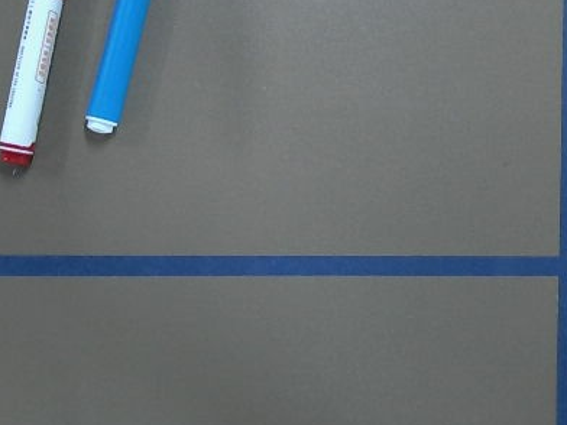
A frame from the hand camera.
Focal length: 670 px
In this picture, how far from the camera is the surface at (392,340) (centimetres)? The depth is 34.3 centimetres.
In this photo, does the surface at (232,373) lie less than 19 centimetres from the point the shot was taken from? nope
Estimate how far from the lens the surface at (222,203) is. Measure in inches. I'd estimate 13.0 inches.
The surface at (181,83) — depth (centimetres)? Its depth is about 32.3 centimetres.
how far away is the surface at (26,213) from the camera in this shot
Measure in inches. 12.6 inches, roughly.
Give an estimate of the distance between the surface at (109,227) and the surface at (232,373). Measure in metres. Around 0.094 metres, point to point.
